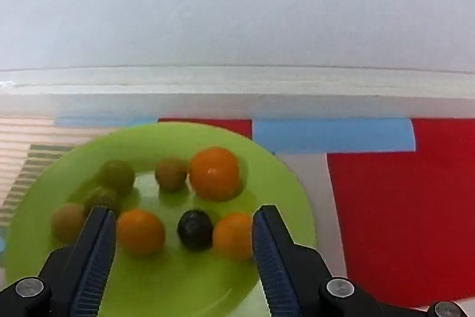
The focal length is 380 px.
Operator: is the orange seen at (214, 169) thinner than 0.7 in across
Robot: No
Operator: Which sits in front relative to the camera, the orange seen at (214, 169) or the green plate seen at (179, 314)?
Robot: Closer: the green plate
